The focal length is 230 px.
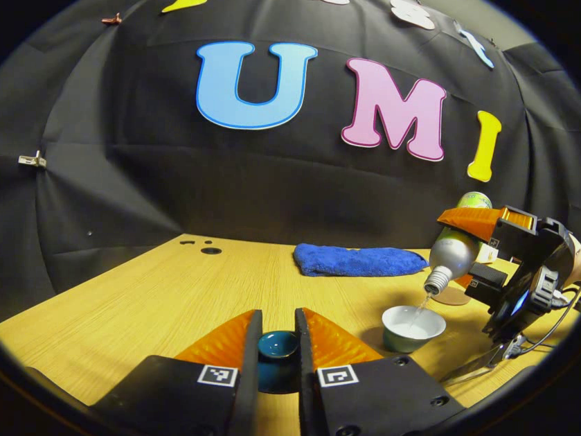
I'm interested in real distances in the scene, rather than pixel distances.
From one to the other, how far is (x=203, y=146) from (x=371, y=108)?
0.489 meters

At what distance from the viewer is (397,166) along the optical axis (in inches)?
23.61

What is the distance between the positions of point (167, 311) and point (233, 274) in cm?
18.2

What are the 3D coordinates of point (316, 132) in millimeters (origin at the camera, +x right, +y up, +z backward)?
(73, 259, -554)

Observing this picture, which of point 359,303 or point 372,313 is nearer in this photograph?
point 372,313

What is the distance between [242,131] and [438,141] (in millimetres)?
614

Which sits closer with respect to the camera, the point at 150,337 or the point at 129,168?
the point at 150,337

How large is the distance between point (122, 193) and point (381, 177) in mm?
776

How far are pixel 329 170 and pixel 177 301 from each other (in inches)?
20.10

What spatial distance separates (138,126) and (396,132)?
0.759 m

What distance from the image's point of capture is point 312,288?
39.7cm

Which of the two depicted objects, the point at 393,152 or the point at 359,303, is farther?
the point at 393,152

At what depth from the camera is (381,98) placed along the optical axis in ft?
1.712

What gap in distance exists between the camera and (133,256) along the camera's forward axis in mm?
523

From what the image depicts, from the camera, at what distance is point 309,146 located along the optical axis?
0.567m

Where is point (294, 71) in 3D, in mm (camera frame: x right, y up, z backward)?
(18, 456, -484)

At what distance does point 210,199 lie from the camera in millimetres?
603

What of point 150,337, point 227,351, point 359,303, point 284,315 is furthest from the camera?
point 359,303

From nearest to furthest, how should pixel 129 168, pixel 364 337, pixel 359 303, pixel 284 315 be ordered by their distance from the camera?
pixel 364 337 < pixel 284 315 < pixel 359 303 < pixel 129 168

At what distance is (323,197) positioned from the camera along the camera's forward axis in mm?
621

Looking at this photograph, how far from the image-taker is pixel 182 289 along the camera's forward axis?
1.026 ft

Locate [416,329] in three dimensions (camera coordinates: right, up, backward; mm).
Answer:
(155, -155, -206)

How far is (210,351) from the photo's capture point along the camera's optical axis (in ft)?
0.245
